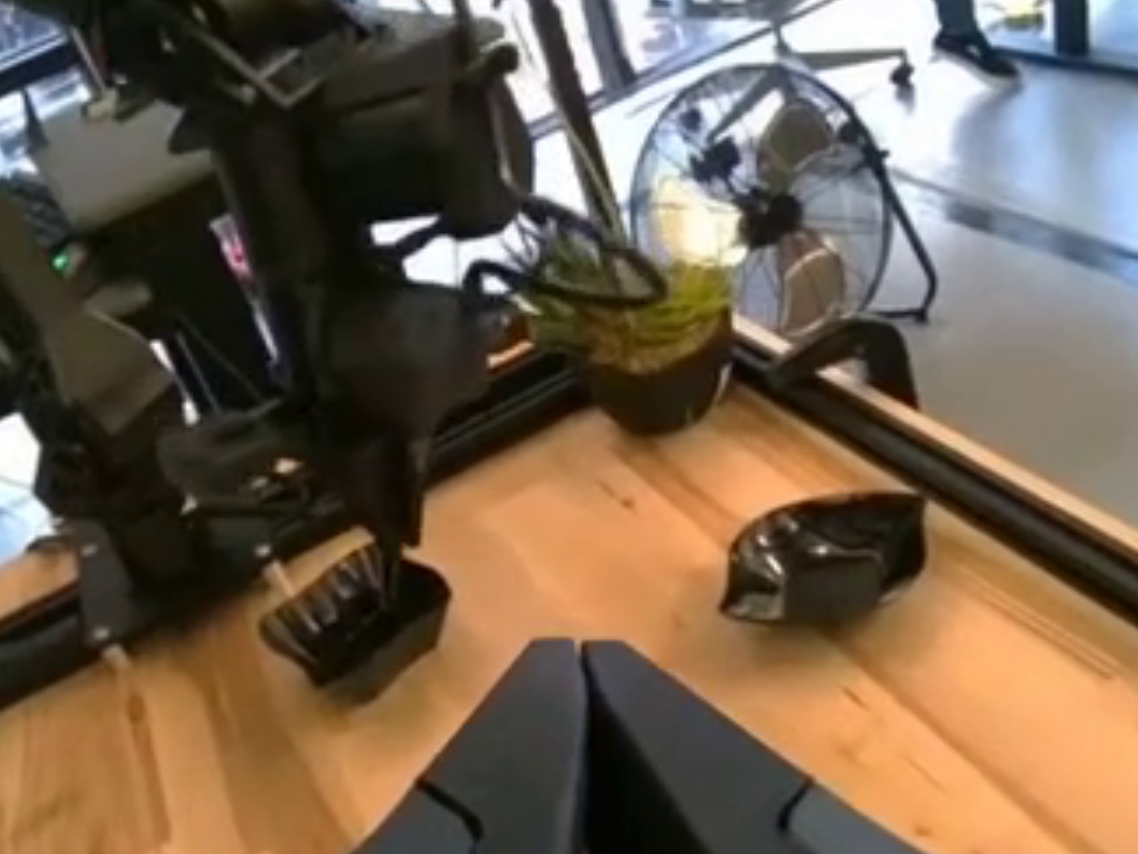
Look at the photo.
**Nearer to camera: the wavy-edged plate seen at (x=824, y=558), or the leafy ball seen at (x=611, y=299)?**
The wavy-edged plate, it seems.

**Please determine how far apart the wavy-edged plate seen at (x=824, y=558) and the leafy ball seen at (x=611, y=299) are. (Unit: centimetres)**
Approximately 20.7 cm.

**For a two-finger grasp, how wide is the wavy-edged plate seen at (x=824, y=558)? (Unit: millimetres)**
87 mm, roughly.

